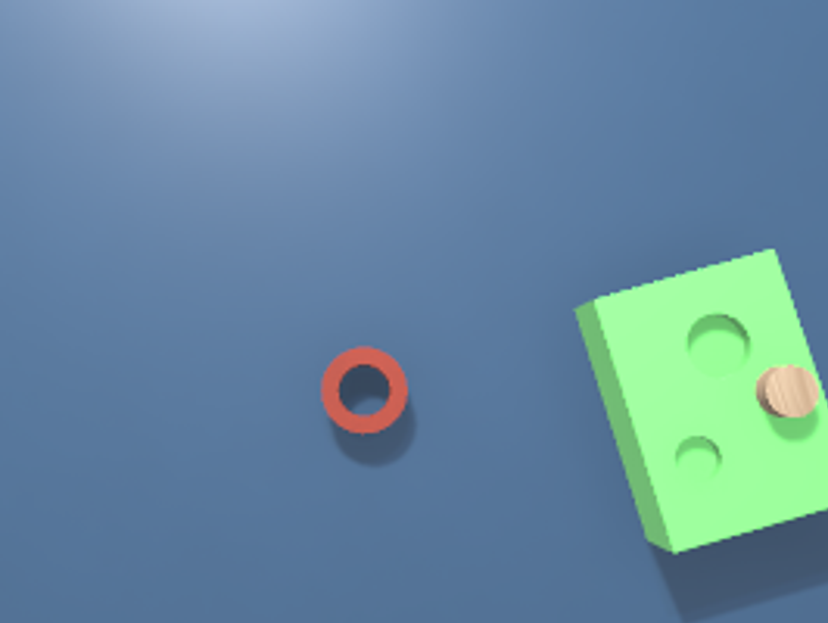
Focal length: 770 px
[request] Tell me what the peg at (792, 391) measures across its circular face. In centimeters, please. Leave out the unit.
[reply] 3
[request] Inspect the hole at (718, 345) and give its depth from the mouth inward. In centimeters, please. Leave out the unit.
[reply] 1
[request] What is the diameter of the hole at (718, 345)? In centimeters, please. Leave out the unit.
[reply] 4
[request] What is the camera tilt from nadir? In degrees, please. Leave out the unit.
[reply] 8
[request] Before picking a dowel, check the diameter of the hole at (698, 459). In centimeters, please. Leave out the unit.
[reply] 3
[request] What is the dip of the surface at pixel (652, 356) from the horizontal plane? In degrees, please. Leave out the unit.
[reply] 0
